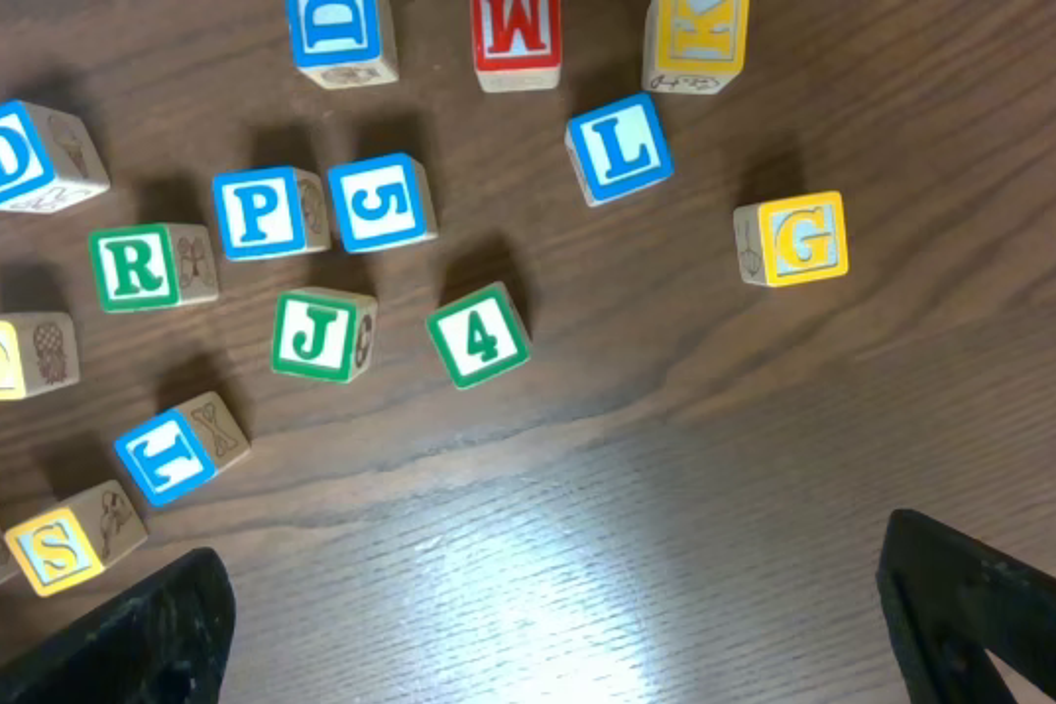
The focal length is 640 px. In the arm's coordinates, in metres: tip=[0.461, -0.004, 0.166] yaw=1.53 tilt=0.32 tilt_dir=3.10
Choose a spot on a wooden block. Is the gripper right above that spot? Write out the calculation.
Wooden block: at (10, 352)
Going straight down, the gripper lands at: (537, 389)
Offset right in the image ≈ -0.196 m
Offset up in the image ≈ 0.018 m
Image right, in the arm's axes = (cos(yaw), sin(yaw)) = (cos(1.53), sin(1.53)) = (0.041, 0.999)
Image up, in the arm's axes = (-sin(yaw), cos(yaw)) = (-0.999, 0.041)
Move = offset right × image right + offset up × image up = -0.196 × (0.041, 0.999) + 0.018 × (-0.999, 0.041) = (-0.026, -0.195) m
Goal = tip + move = (0.461, -0.004) + (-0.026, -0.195) = (0.435, -0.199) m
Length of the move = √((-0.026)² + (-0.195)²) = 0.197 m
Lined up (within 0.02 m)? 0.197 ≥ 0.02, so no
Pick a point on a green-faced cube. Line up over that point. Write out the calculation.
Green-faced cube: at (325, 317)
Going straight down, the gripper lands at: (537, 389)
Offset right in the image ≈ -0.077 m
Offset up in the image ≈ 0.032 m
Image right, in the arm's axes = (cos(yaw), sin(yaw)) = (cos(1.53), sin(1.53)) = (0.041, 0.999)
Image up, in the arm's axes = (-sin(yaw), cos(yaw)) = (-0.999, 0.041)
Move = offset right × image right + offset up × image up = -0.077 × (0.041, 0.999) + 0.032 × (-0.999, 0.041) = (-0.035, -0.076) m
Goal = tip + move = (0.461, -0.004) + (-0.035, -0.076) = (0.426, -0.080) m
Length of the move = √((-0.035)² + (-0.076)²) = 0.084 m
Lined up before moving (within 0.02 m)? 0.084 ≥ 0.02, so no
